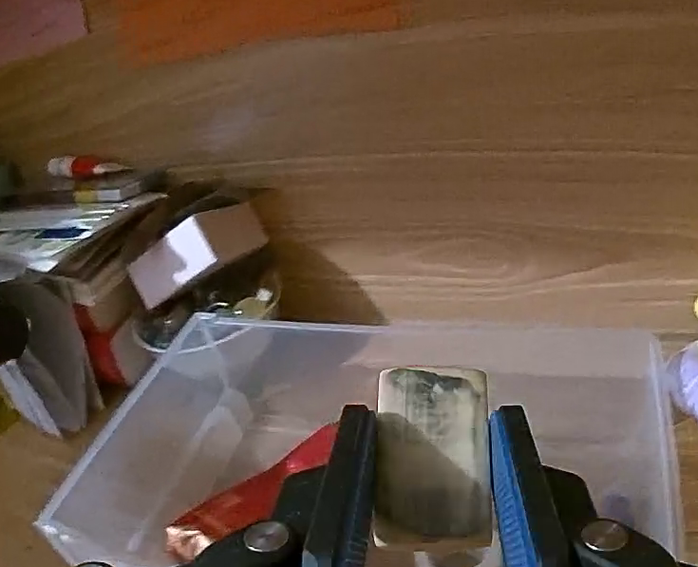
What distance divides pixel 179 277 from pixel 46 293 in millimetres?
96

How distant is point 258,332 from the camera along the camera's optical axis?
1.087 ft

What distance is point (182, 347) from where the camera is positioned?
1.067 feet

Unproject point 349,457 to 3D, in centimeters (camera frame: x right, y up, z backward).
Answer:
(0.0, -3.1, -10.2)

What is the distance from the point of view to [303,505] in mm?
92

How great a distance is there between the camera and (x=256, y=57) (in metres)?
0.357

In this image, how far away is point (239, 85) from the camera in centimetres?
37.2

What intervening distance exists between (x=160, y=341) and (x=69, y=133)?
20.8cm

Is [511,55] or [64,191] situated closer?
[511,55]

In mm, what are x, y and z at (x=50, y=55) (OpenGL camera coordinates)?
(-249, 182, -412)

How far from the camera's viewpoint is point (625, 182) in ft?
1.036

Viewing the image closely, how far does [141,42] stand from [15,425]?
30.9cm

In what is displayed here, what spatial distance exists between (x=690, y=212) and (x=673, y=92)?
75 mm

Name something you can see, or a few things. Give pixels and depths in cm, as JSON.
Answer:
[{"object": "red packet", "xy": [246, 495], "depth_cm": 29.2}, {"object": "flat worn card", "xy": [431, 459], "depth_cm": 11.8}]

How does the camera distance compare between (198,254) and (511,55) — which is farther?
(198,254)

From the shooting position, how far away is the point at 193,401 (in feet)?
1.088

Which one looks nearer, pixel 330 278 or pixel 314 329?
pixel 314 329

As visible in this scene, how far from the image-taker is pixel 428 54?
320mm
